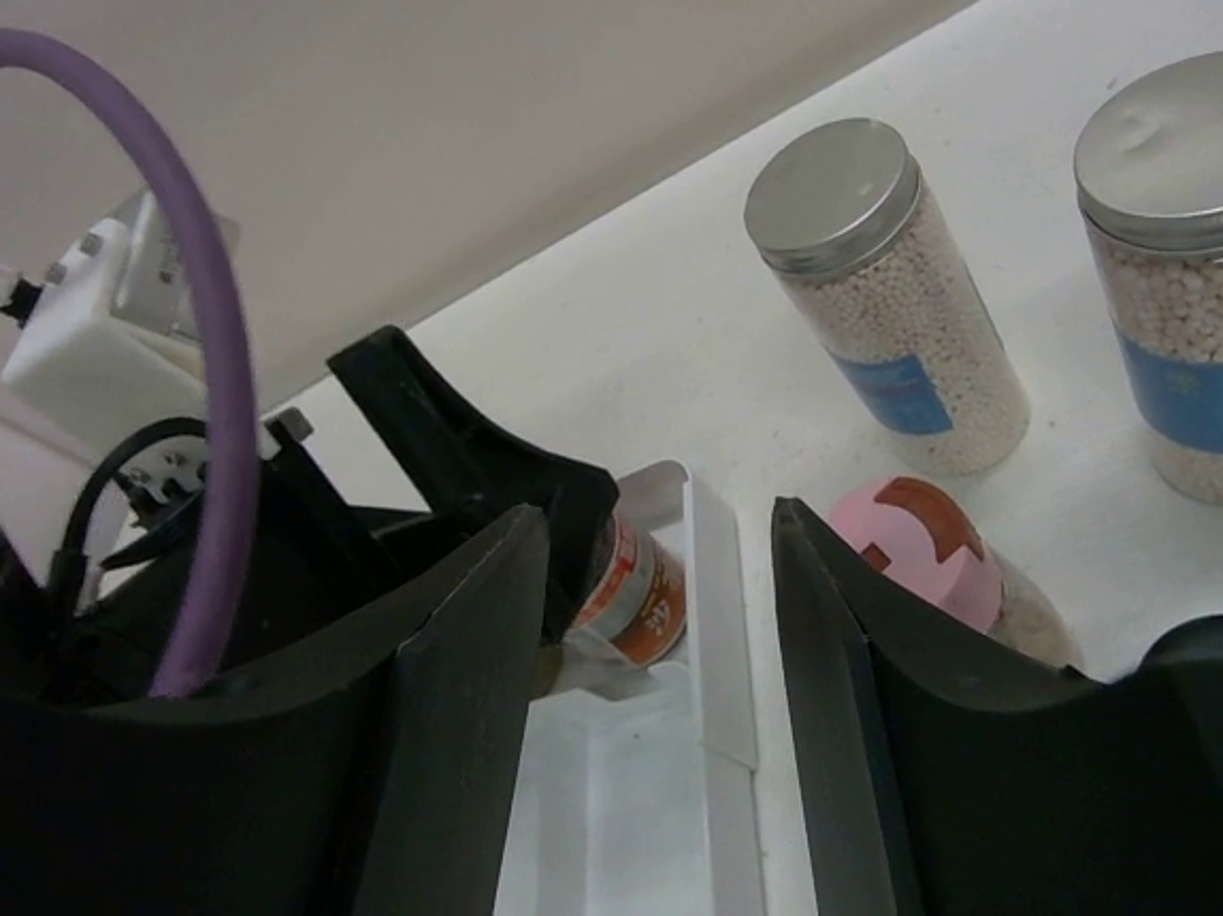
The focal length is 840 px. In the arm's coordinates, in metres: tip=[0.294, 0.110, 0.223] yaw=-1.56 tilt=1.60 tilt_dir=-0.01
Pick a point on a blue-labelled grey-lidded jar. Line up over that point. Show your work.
Blue-labelled grey-lidded jar: at (1215, 165)
Spot straight below the gripper: (1004, 809)
Offset right in the image: about 0.119 m
Offset up in the image: about 0.088 m
Image right, in the arm's axes = (cos(yaw), sin(yaw)) = (cos(-1.56), sin(-1.56)) = (0.011, -1.000)
Image up, in the arm's axes = (-sin(yaw), cos(yaw)) = (1.000, 0.011)
Move = offset right * image right + offset up * image up = 0.119 * (0.011, -1.000) + 0.088 * (1.000, 0.011) = (0.089, -0.118) m
Goal = tip + move = (0.294, 0.110) + (0.089, -0.118) = (0.383, -0.008) m
Distance to move = sqrt(0.089^2 + (-0.118)^2) = 0.148 m
Lined up before moving (within 0.02 m)? 0.148 >= 0.02, so no
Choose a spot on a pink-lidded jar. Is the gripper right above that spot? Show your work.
Pink-lidded jar: at (902, 522)
Spot straight below the gripper: (1004, 809)
Offset right in the image: about 0.016 m (as if seen from straight overhead; perspective puts the point's pixel left of the landing spot)
Offset up in the image: about 0.049 m
Image right, in the arm's axes = (cos(yaw), sin(yaw)) = (cos(-1.56), sin(-1.56)) = (0.011, -1.000)
Image up, in the arm's axes = (-sin(yaw), cos(yaw)) = (1.000, 0.011)
Move = offset right * image right + offset up * image up = 0.016 * (0.011, -1.000) + 0.049 * (1.000, 0.011) = (0.049, -0.015) m
Goal = tip + move = (0.294, 0.110) + (0.049, -0.015) = (0.343, 0.095) m
Distance to move = sqrt(0.049^2 + (-0.015)^2) = 0.051 m
Lined up (within 0.02 m)? 0.051 >= 0.02, so no
